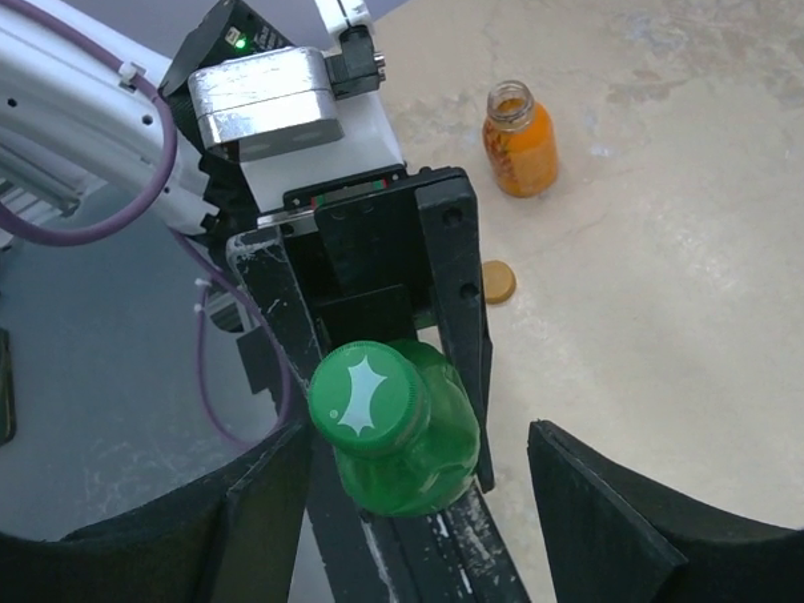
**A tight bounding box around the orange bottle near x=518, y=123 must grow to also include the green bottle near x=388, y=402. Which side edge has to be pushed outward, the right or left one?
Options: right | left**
left

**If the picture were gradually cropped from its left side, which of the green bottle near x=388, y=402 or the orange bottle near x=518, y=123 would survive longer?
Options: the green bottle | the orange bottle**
the orange bottle

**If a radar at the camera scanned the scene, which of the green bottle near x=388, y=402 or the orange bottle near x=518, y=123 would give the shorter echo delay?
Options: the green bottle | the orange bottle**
the green bottle

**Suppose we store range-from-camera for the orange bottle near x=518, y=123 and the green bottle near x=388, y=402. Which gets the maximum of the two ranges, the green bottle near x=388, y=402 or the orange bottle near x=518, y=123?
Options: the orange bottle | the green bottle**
the orange bottle

